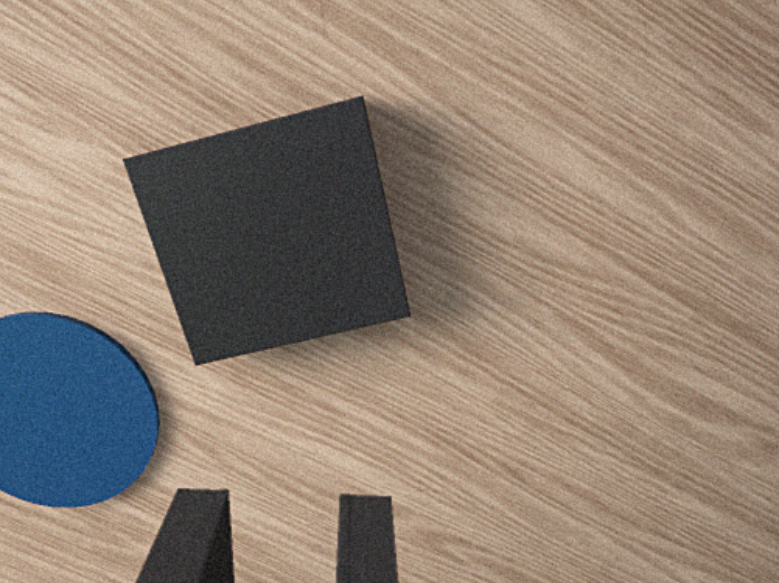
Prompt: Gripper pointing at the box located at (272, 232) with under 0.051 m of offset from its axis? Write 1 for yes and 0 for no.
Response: 1

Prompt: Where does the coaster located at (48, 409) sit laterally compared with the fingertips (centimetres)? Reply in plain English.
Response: The off-center distance of the coaster located at (48, 409) from the gripper centerline is 11.5 cm to the left.

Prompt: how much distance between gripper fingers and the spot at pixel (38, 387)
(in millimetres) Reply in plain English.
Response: Distance from the claw tips to the spot at pixel (38, 387) is estimated at 181 mm.

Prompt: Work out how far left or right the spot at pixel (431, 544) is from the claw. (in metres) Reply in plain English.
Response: The arm's lateral step to align the jaws with the spot at pixel (431, 544) is 0.048 m to the right.

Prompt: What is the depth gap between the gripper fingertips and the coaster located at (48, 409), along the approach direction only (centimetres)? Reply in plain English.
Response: Looking down the gripper's axis, the fingertips are behind the coaster located at (48, 409) by 12.9 cm.

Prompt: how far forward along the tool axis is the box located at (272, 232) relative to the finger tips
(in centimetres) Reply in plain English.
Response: In the pointing direction, the distance still to close between the jaws and the box located at (272, 232) is 11.8 cm.

